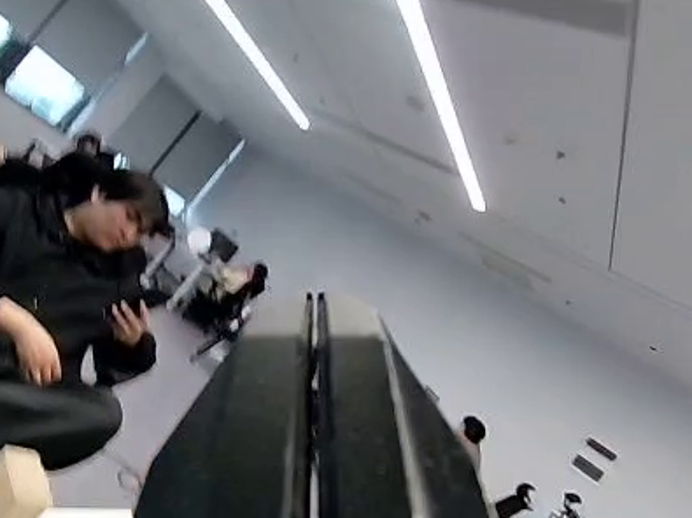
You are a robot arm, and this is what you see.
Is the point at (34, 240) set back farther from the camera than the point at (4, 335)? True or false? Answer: true
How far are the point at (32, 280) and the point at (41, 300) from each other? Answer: around 0.048 meters
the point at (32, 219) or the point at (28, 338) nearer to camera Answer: the point at (28, 338)
